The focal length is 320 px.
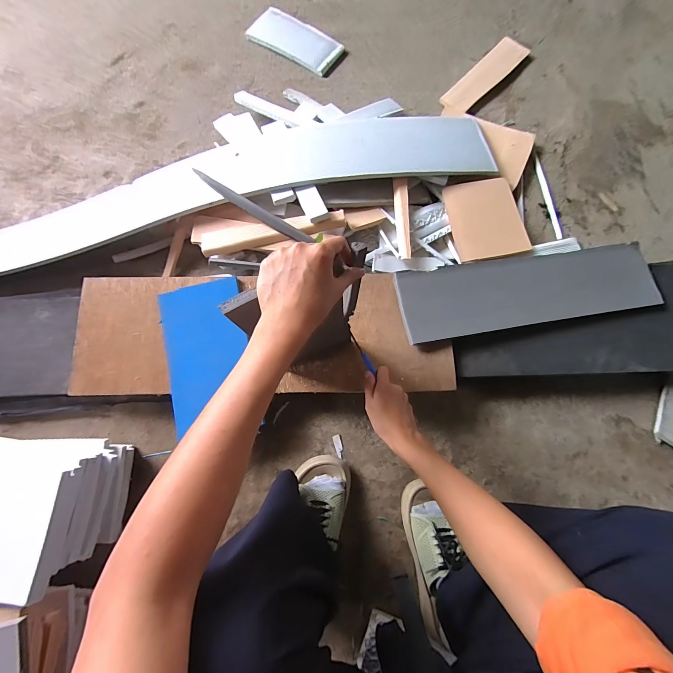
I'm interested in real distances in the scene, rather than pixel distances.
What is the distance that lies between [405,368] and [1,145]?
108.8 centimetres

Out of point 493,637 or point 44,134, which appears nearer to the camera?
point 493,637

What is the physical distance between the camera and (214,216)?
0.639 m

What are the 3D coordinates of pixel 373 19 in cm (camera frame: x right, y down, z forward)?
(10.5, -89.3, 88.9)

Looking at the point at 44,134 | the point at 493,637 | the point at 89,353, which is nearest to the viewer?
the point at 493,637

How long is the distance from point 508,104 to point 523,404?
2.456 ft

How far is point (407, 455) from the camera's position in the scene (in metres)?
0.396

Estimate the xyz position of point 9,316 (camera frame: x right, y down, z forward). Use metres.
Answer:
(-0.635, -0.039, 0.614)

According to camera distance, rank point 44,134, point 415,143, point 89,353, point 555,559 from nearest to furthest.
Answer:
point 555,559 < point 89,353 < point 415,143 < point 44,134

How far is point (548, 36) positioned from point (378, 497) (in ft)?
4.087

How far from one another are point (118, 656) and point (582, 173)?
42.27 inches

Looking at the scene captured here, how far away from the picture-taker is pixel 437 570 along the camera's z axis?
48.5 cm

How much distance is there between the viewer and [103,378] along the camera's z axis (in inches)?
22.62

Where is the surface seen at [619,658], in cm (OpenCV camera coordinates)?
(17.6, 20.1, 19.7)

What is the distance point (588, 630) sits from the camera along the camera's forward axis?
21.5 cm

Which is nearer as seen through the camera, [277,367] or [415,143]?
[277,367]

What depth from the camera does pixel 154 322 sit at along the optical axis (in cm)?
59.5

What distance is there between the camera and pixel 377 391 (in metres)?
0.463

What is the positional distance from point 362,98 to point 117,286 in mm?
735

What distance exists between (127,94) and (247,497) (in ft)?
3.340

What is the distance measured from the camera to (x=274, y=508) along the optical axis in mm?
384

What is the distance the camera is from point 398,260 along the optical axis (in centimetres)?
64.1

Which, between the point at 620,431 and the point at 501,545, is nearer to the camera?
the point at 501,545
